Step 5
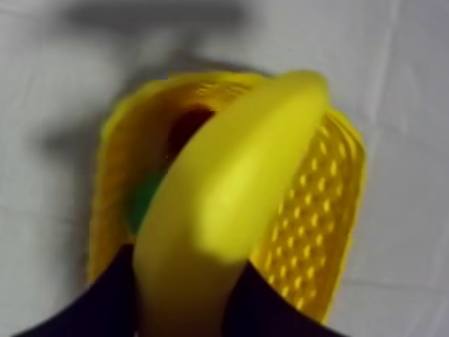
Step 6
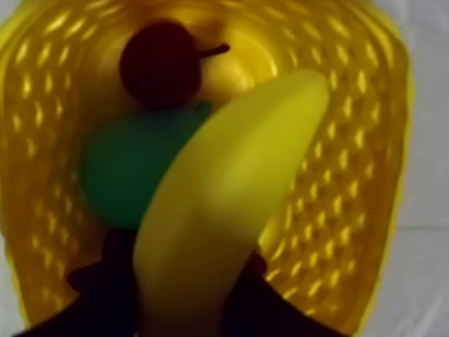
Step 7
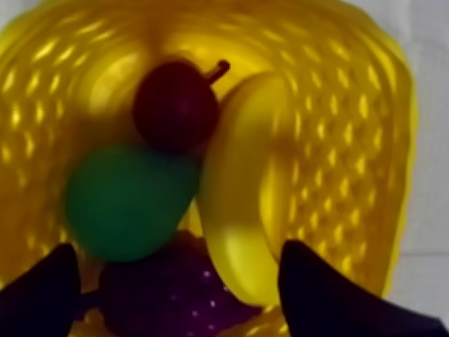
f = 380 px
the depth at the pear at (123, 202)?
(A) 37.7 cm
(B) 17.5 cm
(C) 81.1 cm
(B)
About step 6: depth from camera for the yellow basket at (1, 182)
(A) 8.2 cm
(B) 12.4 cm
(B)
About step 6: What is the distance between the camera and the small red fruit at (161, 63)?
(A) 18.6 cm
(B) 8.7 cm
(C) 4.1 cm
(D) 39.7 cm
(A)
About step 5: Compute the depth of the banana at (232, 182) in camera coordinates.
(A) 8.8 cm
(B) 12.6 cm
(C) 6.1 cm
(A)
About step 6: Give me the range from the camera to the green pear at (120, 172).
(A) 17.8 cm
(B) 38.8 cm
(A)
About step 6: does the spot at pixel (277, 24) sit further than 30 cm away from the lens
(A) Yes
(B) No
(B)
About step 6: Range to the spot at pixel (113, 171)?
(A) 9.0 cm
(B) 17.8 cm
(B)
